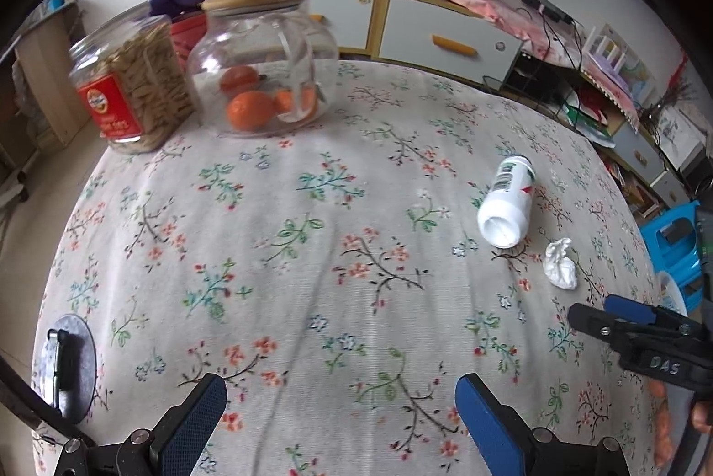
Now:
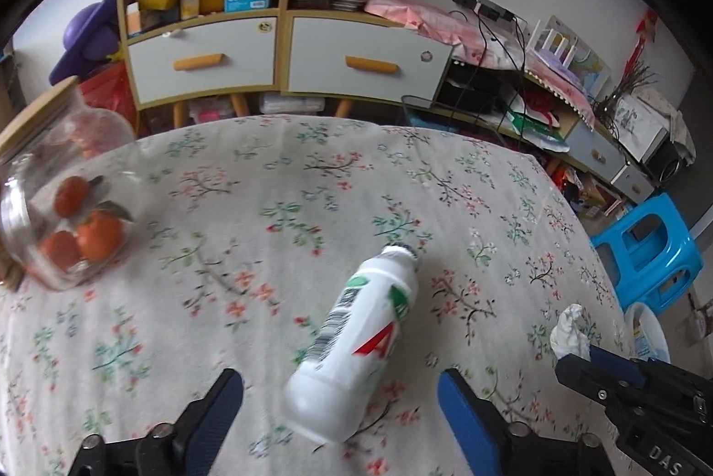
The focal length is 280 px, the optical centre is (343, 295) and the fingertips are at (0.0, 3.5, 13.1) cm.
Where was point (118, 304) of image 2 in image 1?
[322, 151]
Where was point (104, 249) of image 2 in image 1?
[306, 113]
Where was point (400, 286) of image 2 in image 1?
[531, 172]
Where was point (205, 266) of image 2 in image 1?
[400, 141]
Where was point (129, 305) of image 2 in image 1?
[334, 152]
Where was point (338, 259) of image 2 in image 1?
[482, 160]
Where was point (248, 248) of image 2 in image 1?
[427, 139]
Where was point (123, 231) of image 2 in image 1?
[318, 107]
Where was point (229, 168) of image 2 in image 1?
[391, 92]
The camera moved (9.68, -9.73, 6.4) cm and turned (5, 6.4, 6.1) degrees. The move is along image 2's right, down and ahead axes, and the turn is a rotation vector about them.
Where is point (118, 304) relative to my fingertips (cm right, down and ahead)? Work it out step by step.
Same point in image 1: (322, 151)
Lens distortion: too large to triangulate
Depth by eye: about 13.8 cm
Right of the camera: about -14.6 cm
Down from the camera: about 0.6 cm
Offset = (right, down, depth) - fingertips = (-14.6, 0.6, 13.8) - (0.0, 3.5, 13.1) = (-14.6, -2.9, 0.7) cm
Between the fingers? no
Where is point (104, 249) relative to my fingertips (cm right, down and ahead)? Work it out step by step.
Same point in image 1: (306, 113)
Lens distortion: too large to triangulate
Depth by eye: about 13.9 cm
Right of the camera: about -16.4 cm
Down from the camera: about -3.2 cm
Offset = (right, down, depth) - fingertips = (-16.4, -3.2, 13.9) - (0.0, 3.5, 13.1) = (-16.4, -6.7, 0.8) cm
Between the fingers? no
